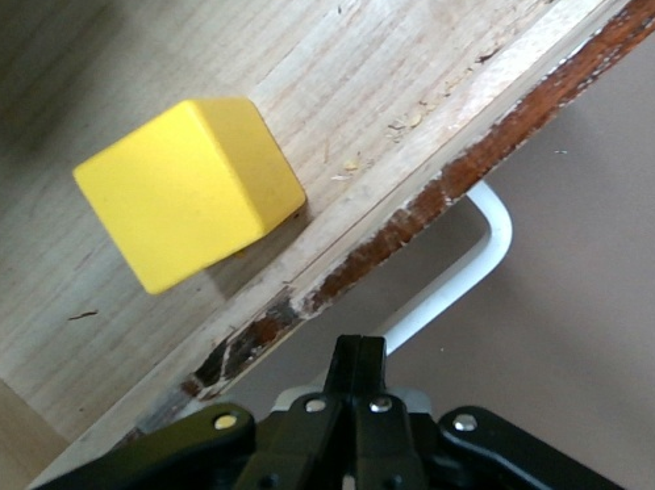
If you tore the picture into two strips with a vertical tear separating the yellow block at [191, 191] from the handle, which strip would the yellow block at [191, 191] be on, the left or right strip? left
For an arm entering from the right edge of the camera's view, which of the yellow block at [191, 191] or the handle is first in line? the handle
